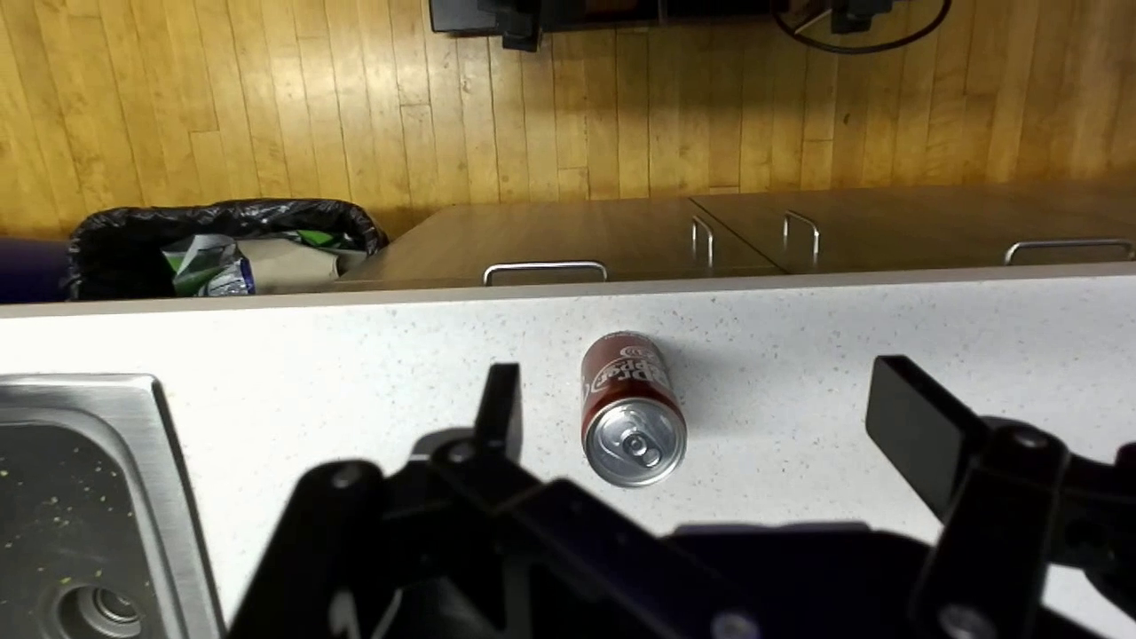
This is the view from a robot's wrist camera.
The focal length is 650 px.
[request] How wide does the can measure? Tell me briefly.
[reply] roughly 51 millimetres
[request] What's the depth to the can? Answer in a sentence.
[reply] I'd say 334 millimetres.
